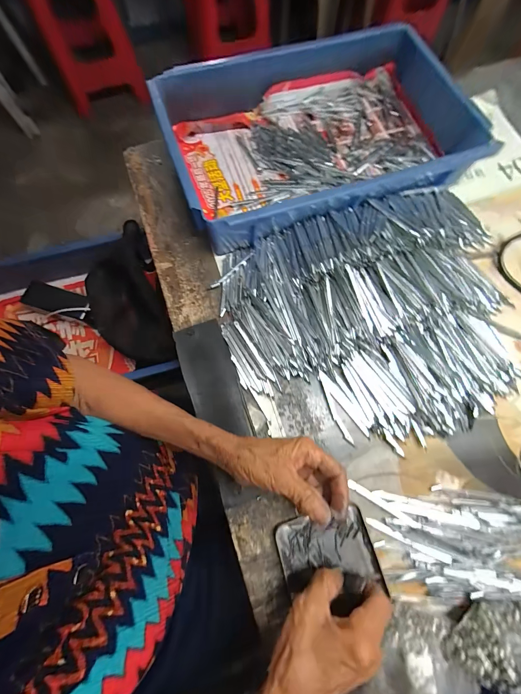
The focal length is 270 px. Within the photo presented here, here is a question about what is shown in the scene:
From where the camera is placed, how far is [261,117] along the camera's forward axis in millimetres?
483

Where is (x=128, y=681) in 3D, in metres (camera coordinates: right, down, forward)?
(-0.100, 0.254, 0.207)

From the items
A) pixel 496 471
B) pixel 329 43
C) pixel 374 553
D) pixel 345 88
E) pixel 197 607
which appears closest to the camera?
pixel 374 553

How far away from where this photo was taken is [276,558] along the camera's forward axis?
0.292 meters

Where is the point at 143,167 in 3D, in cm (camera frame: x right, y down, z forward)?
(-19.4, -29.9, 45.5)

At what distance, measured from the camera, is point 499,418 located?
0.340m

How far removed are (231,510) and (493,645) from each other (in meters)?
0.255

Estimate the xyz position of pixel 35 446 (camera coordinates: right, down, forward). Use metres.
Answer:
(-0.161, 0.071, 0.196)

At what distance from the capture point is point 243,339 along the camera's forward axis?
1.147 ft

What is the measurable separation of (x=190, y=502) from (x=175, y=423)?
0.134 meters

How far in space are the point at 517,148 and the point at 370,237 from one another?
15.97 inches

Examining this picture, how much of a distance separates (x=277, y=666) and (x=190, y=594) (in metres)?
0.209

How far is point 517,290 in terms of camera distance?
1.308 feet

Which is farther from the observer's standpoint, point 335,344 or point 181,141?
point 181,141

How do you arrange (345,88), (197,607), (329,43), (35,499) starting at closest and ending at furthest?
1. (35,499)
2. (197,607)
3. (329,43)
4. (345,88)

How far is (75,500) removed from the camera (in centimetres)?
20.5

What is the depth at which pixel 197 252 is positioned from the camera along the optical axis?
0.406 metres

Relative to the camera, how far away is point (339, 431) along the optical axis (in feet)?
1.090

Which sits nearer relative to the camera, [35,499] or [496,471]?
[35,499]

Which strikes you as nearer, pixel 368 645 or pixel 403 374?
pixel 368 645

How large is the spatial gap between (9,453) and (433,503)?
395 mm

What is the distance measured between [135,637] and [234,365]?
0.819 feet

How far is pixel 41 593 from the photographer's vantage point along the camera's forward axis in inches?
6.34
